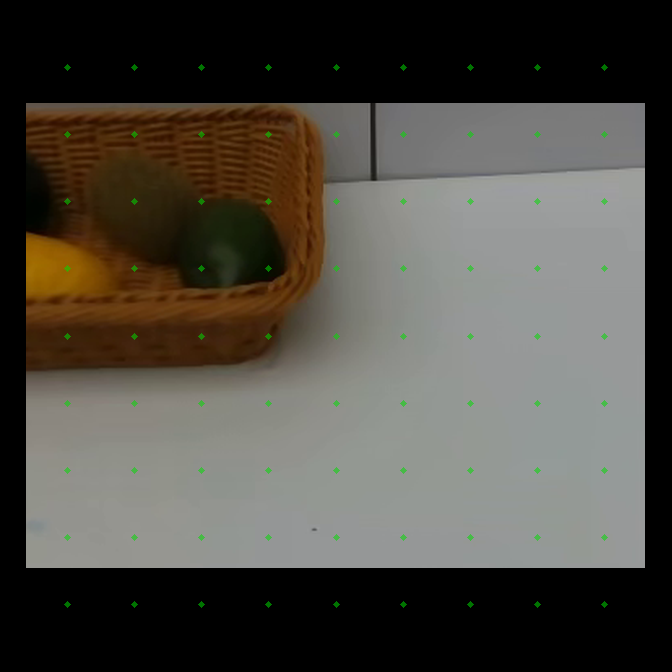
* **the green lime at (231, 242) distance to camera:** 498 millimetres
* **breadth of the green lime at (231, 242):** 52 millimetres
